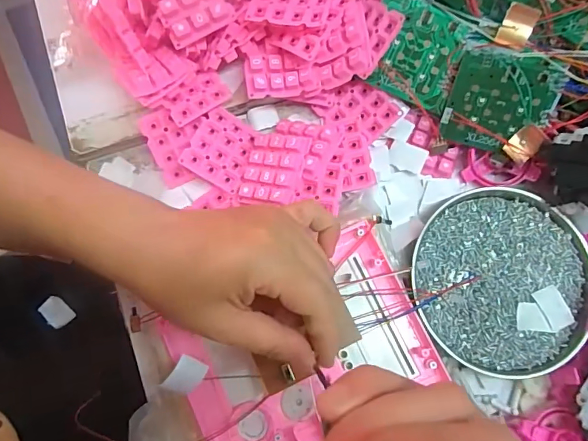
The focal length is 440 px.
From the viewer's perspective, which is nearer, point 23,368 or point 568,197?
point 568,197

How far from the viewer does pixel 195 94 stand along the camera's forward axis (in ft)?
1.139

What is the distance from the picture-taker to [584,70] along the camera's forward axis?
30.5 cm

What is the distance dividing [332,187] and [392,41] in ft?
0.381

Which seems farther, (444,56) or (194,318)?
(444,56)

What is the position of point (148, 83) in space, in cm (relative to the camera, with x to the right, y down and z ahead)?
(-10.8, -10.2, 32.7)

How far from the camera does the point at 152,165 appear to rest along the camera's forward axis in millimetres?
371

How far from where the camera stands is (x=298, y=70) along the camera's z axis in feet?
1.124

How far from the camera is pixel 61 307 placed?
414 millimetres

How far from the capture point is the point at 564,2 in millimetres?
311

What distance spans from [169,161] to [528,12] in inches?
11.32

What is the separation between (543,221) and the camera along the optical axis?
34.3 cm

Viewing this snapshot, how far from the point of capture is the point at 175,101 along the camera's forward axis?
34.3 cm

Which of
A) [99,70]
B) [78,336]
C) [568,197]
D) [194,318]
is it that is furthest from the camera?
[78,336]

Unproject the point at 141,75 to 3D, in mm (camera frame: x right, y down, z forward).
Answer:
(-115, -109, 331)

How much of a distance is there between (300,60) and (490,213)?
0.627 ft

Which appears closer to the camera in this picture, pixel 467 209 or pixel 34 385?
pixel 467 209

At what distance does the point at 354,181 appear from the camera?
35.0 centimetres

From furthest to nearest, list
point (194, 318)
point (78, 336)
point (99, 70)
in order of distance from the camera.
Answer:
point (78, 336) > point (99, 70) > point (194, 318)

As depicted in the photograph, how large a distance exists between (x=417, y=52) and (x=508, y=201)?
137mm

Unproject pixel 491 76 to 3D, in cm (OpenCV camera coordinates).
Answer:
(14.5, -10.5, 32.4)

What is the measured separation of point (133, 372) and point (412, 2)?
40.0 centimetres

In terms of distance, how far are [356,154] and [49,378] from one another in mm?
336
